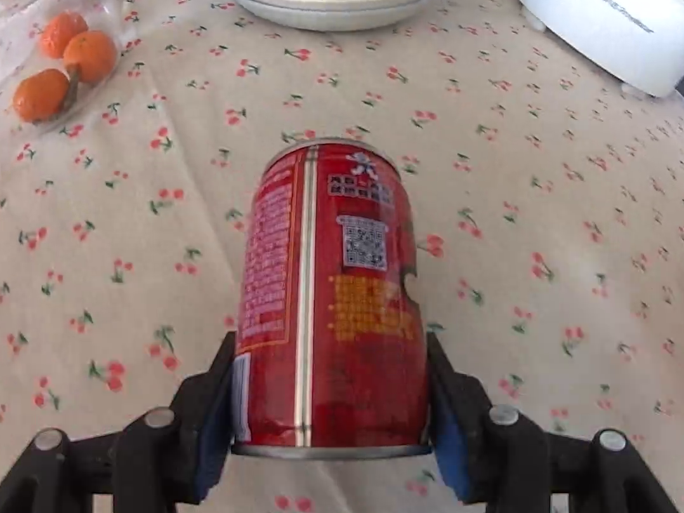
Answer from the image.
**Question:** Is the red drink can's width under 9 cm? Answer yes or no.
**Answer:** yes

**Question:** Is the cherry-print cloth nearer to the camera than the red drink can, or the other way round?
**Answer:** The red drink can is nearer the lens.

